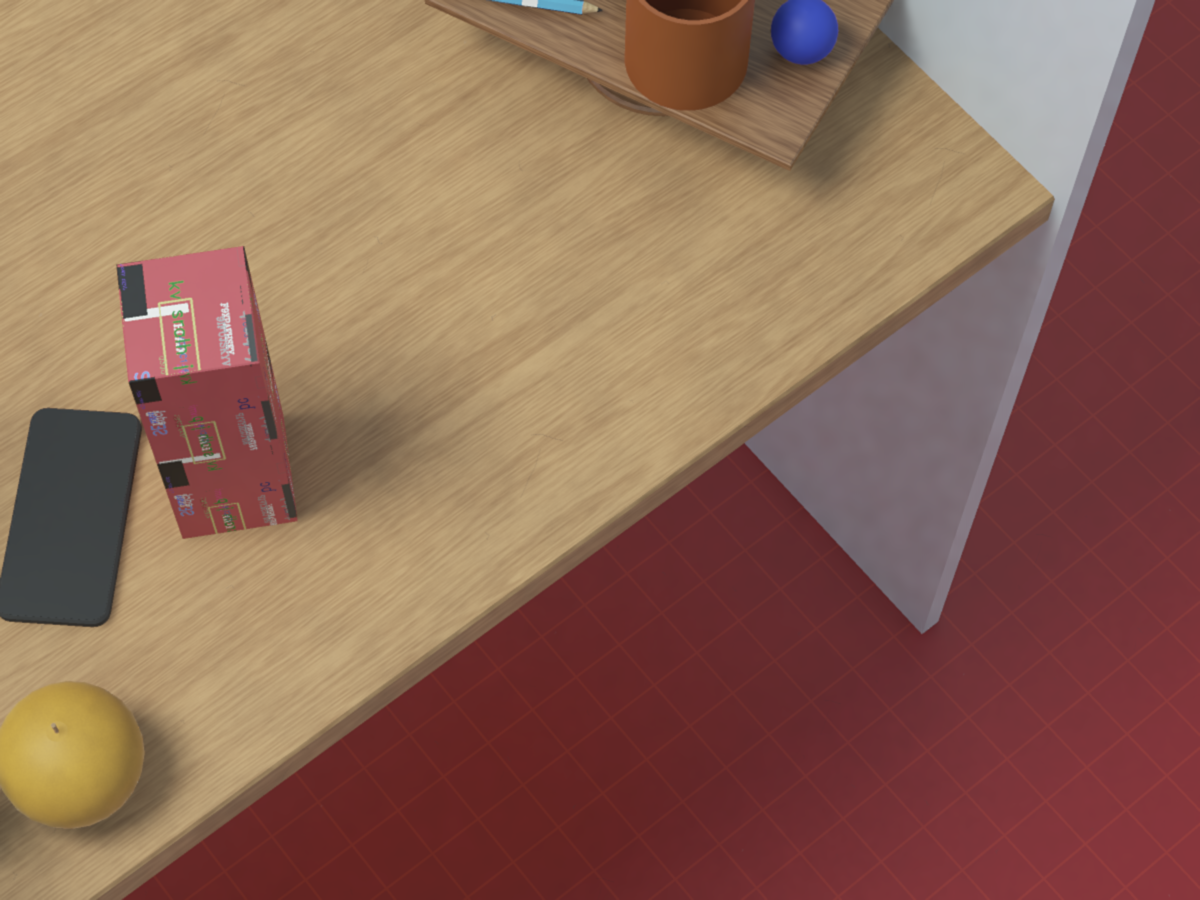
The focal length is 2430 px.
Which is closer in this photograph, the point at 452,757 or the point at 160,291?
the point at 160,291

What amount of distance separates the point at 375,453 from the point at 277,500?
0.080 metres

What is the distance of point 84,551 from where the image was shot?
1466mm

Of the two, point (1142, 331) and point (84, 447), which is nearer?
point (84, 447)

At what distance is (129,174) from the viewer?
1.595 metres

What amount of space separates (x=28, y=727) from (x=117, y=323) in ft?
1.008

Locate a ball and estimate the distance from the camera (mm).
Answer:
(804, 30), 1527 mm

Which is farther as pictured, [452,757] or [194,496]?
[452,757]

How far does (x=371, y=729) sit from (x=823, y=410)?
50.0 centimetres

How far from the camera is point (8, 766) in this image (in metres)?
1.346

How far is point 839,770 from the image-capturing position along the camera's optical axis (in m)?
2.189

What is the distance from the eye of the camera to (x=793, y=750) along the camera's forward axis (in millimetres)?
2197

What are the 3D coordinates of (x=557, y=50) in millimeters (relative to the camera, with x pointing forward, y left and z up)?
(1565, 27, 257)

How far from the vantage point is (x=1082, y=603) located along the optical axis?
226.4cm

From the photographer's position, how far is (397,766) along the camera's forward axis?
7.174ft

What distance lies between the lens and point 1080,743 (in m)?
2.203

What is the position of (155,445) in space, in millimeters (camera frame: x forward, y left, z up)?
(1365, 249, 3)

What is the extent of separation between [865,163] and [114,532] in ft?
1.779
